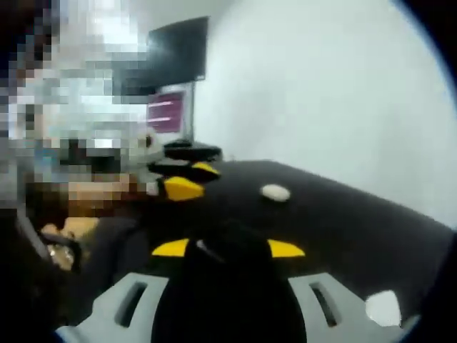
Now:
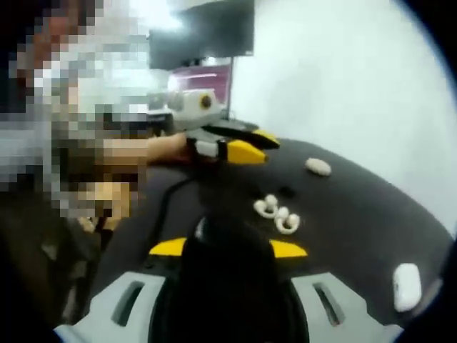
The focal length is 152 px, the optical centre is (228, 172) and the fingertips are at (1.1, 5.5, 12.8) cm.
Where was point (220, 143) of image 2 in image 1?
[159, 182]
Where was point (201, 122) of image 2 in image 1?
[145, 161]
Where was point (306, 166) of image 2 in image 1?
[262, 194]
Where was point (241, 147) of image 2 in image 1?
[178, 184]
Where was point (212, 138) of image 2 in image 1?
[152, 177]
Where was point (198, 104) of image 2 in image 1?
[141, 145]
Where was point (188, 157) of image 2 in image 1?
[137, 198]
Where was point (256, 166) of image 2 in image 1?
[201, 200]
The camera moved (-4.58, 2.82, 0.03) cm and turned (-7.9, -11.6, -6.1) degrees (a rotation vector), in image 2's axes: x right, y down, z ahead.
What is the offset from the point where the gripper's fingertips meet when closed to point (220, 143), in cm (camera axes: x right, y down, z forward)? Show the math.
Match in image 1: (159, 182)
Lens distortion: too large to triangulate
Depth ≈ 19.9 cm
Right of the camera = (x − centre x) × depth ÷ focal length = (220 − 228) × 19.9 ÷ 152 = -1.0 cm
Down from the camera = (y − centre y) × depth ÷ focal length = (143 − 172) × 19.9 ÷ 152 = -3.8 cm
Offset = (right, down, depth) − fingertips = (-1.0, -3.8, 19.9) − (1.1, 5.5, 12.8) = (-2.1, -9.3, 7.1) cm
Between the fingers? no
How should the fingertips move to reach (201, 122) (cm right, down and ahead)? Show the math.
Match in image 1: (145, 161)
Lens distortion: too large to triangulate
Depth ≈ 24.3 cm
Right of the camera ≈ -4.6 cm
Down from the camera ≈ -8.4 cm
Offset = (right, down, depth) − fingertips = (-4.6, -8.4, 24.3) − (1.1, 5.5, 12.8) = (-5.7, -13.9, 11.5) cm
Between the fingers? no
